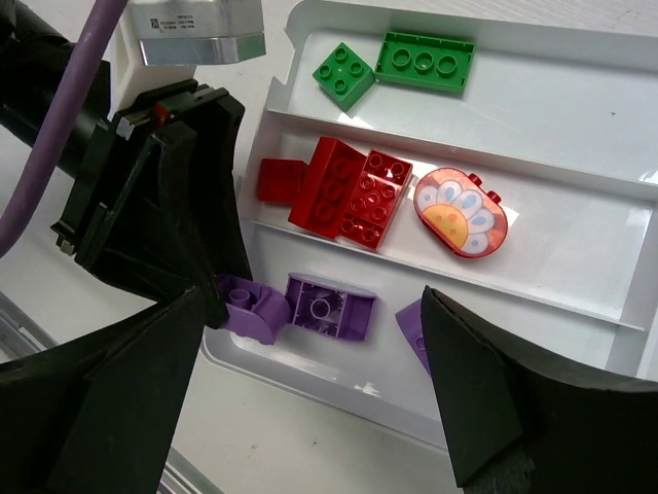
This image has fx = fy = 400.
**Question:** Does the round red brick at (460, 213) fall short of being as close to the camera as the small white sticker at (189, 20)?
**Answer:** yes

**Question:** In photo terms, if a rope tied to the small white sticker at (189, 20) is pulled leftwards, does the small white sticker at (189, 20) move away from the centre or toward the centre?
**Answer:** away from the centre

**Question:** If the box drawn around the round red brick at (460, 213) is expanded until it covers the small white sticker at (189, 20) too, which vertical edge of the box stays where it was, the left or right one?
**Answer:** right

